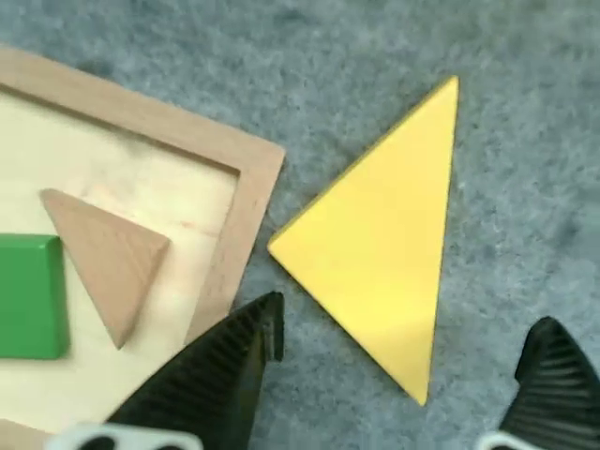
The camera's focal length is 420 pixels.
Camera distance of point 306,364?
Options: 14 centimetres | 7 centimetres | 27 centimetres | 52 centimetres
14 centimetres
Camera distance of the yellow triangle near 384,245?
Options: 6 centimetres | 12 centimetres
12 centimetres
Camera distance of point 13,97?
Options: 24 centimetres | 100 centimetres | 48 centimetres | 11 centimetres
11 centimetres
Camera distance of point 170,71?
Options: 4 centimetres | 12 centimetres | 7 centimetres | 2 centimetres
12 centimetres
